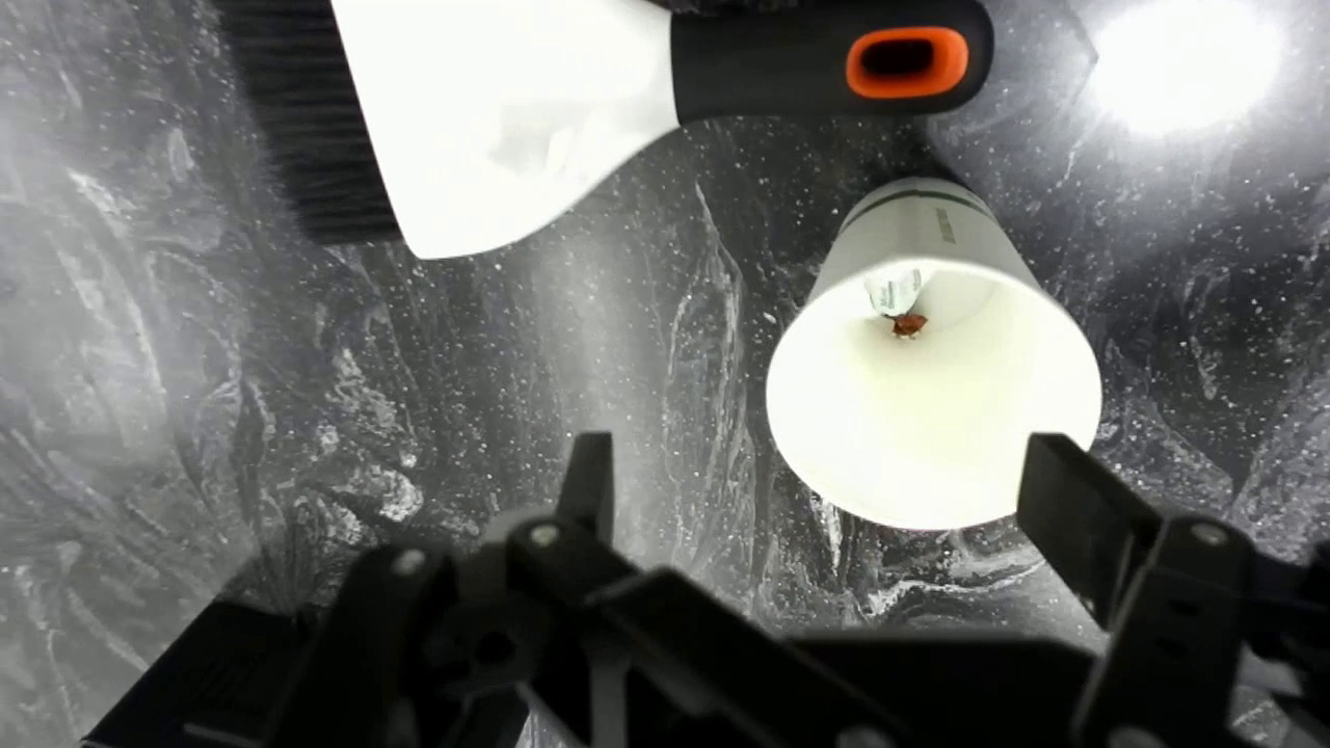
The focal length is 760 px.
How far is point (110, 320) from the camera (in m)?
0.43
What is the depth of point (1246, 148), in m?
0.25
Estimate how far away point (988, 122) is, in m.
0.27
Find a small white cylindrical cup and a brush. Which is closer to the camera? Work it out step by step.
Small white cylindrical cup: pixel (925, 442), depth ~ 24.0 cm
Brush: pixel (509, 115), depth ~ 27.3 cm
Compare the depths: 24.0 < 27.3
Closer: small white cylindrical cup
